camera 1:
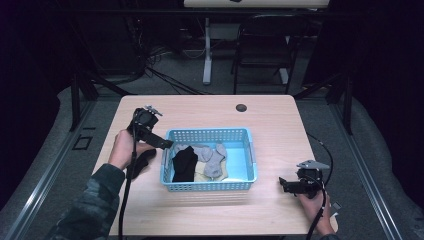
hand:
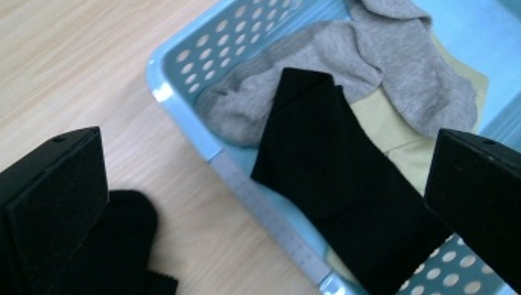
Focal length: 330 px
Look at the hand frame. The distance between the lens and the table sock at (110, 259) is 226 mm.
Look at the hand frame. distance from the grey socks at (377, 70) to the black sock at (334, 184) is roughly 100 mm
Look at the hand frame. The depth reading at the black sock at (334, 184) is 226 mm.
